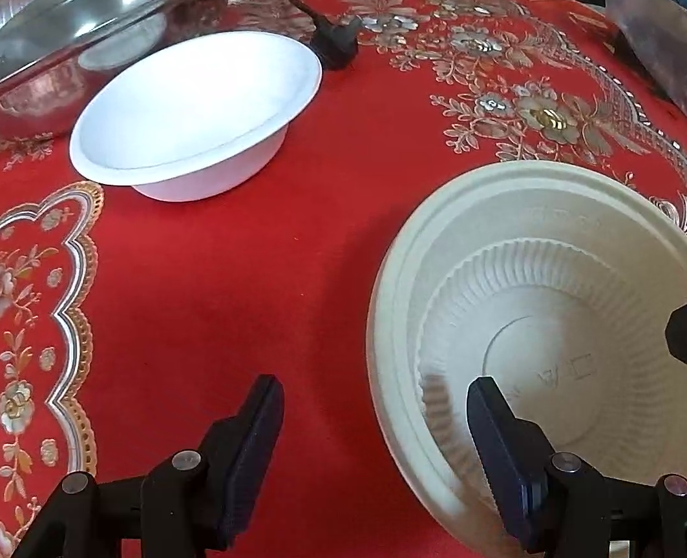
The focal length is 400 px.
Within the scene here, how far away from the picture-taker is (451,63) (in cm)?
25.9

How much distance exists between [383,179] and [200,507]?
16.6 cm

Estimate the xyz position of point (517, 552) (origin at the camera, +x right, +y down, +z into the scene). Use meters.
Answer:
(0.040, 0.065, 0.072)

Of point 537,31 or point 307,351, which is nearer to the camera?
point 307,351

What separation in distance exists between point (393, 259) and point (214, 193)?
10.8 cm

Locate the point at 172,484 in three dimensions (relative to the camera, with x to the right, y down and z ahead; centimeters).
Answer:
(-3.5, 4.1, 6.8)

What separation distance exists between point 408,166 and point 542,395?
0.129 meters

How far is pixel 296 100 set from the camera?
15.9 cm

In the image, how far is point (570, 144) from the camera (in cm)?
21.4

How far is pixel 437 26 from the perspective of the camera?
0.297 meters

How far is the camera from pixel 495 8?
334 millimetres

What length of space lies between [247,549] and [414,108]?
241mm

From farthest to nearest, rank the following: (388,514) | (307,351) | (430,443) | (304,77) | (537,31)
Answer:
(537,31), (304,77), (307,351), (388,514), (430,443)

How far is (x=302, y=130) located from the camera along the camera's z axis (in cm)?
21.5

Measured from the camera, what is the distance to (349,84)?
0.241 m

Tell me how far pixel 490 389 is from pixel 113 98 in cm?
23.0

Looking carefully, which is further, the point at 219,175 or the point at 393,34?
the point at 393,34

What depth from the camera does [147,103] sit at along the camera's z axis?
195mm

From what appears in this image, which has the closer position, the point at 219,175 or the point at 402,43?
the point at 219,175

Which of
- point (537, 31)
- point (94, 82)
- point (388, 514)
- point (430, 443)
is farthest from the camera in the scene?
point (537, 31)

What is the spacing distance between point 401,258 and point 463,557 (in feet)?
0.339

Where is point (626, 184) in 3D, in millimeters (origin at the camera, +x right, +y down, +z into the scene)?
(174, -61, 197)

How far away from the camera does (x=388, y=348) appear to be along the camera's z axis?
0.325 feet
